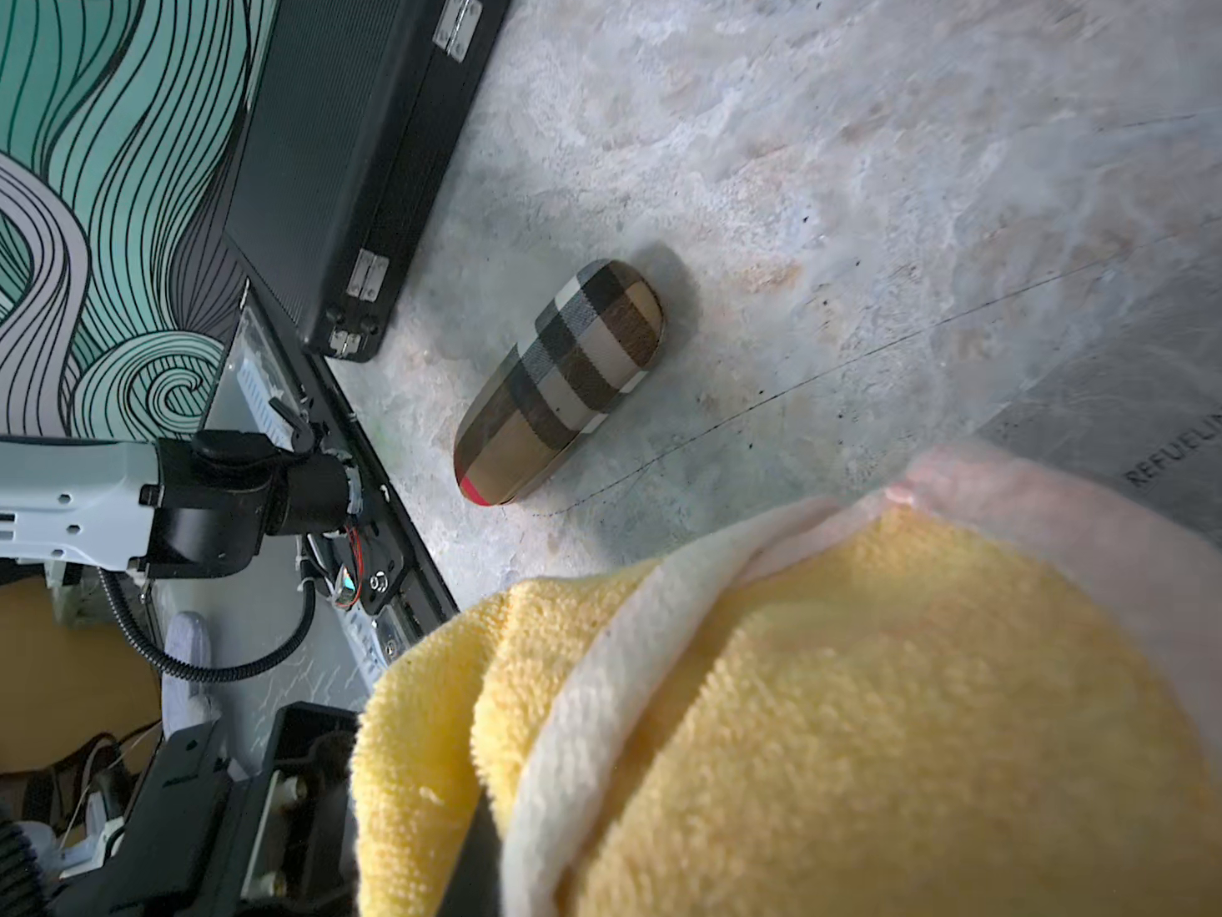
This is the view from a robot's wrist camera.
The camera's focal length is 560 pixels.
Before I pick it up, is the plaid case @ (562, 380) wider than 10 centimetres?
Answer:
nope
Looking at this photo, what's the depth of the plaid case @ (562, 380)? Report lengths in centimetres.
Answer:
29.4 centimetres
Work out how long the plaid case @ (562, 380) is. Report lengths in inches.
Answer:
6.1 inches
